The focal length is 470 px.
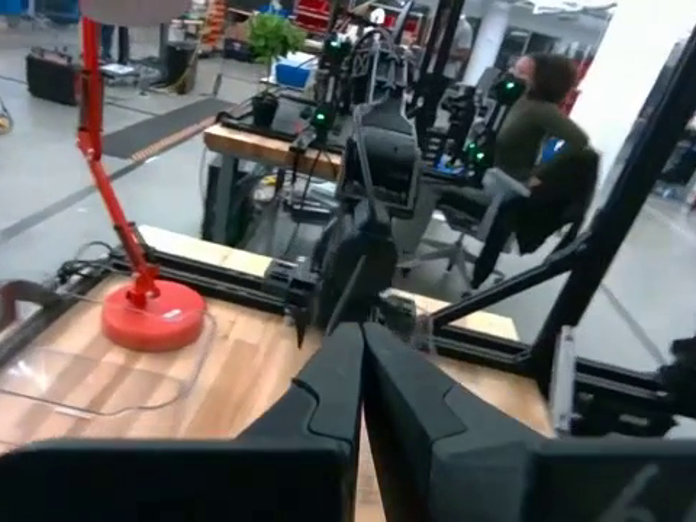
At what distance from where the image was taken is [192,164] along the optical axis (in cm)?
402.7

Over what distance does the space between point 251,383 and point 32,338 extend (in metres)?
0.300

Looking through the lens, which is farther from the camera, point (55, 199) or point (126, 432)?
point (55, 199)

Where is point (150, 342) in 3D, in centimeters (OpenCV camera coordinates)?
(-27.5, 11.4, 63.6)

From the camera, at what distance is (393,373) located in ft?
0.257

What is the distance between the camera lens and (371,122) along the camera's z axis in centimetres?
49.3

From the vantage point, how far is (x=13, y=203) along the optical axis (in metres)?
2.930

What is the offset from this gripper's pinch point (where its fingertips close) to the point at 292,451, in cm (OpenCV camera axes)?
(-0.9, -0.6, -7.5)

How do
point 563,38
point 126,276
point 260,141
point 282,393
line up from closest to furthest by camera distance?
point 282,393, point 126,276, point 260,141, point 563,38

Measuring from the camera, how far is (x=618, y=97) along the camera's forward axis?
4.244m

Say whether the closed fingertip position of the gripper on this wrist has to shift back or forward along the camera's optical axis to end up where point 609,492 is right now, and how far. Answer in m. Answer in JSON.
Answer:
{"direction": "back", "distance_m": 0.073}

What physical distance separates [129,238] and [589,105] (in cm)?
471.4

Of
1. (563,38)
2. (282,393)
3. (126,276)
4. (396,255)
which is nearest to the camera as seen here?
(396,255)

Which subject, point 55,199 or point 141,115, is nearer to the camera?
point 55,199

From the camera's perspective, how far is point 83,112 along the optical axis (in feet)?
2.098

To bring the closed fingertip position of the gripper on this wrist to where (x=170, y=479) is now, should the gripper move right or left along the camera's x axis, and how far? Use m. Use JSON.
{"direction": "left", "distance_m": 0.017}

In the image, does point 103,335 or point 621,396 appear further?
point 621,396

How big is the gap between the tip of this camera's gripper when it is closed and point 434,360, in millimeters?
707

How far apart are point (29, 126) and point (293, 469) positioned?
5.334 m

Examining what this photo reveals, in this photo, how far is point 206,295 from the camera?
797 millimetres

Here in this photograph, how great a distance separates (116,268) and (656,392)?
3.128 feet

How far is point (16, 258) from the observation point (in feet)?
7.945

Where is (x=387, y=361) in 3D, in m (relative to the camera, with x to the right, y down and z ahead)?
(0.007, 0.018, 0.083)

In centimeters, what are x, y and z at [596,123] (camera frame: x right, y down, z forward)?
(226.9, -125.4, 438.8)

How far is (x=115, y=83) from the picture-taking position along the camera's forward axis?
5.366 metres

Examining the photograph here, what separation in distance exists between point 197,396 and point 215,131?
1.542 m

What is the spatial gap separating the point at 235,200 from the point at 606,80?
12.158 feet
